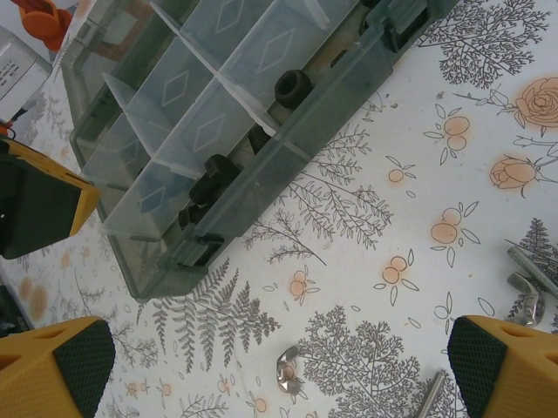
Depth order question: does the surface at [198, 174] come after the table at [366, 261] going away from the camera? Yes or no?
Yes.

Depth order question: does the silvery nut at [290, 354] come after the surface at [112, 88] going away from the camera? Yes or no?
No.

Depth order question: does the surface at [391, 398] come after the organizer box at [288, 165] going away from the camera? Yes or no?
No.

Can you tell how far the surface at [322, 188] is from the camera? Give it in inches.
9.0 in.

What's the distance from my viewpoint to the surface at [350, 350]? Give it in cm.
19.9 cm.

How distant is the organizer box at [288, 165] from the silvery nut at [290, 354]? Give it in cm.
12.0 cm.

